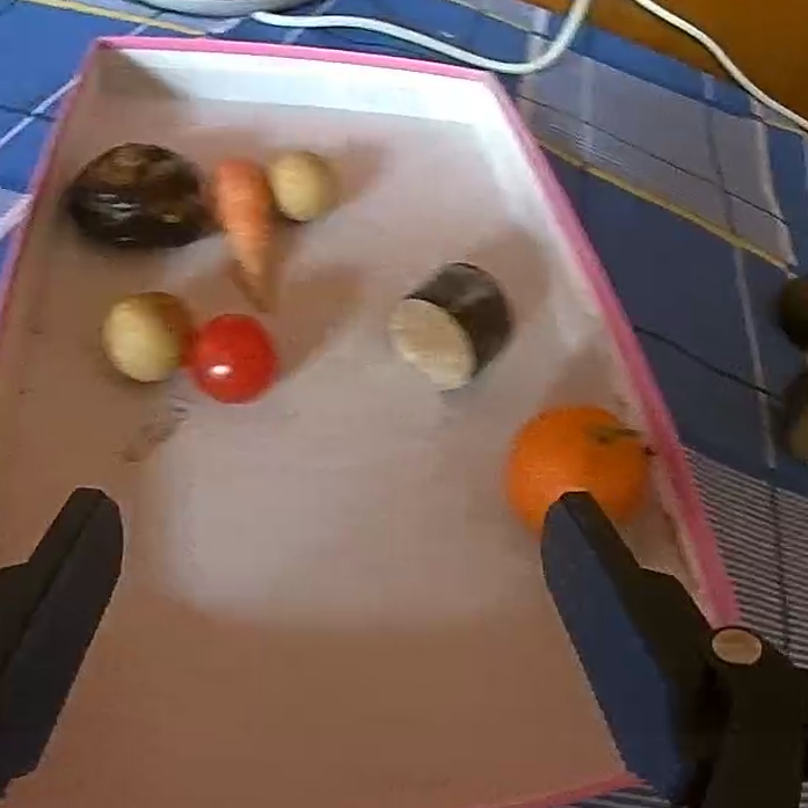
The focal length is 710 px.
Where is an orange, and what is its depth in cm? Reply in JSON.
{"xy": [574, 463], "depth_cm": 17.3}
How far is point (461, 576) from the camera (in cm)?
18.1
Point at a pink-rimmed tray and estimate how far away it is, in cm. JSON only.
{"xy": [580, 242], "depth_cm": 24.7}
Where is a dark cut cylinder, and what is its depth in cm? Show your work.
Position in the image: (452, 326)
Endpoints: (412, 364), (495, 281)
Size in the image = √((495 - 412)² + (364 - 281)²) = 117 px
Physical size ≈ 3.6 cm
Depth = focal length · physical size / size in the image = 710 · 3.6 / 117 = 21.8 cm
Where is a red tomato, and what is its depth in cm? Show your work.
Position in the image: (234, 358)
Endpoints: (186, 359), (277, 359)
Size in the image = 277 - 186 = 91 px
Physical size ≈ 2.5 cm
Depth = focal length · physical size / size in the image = 710 · 2.5 / 91 = 19.5 cm
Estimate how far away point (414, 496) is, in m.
0.20
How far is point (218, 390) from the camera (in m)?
0.20
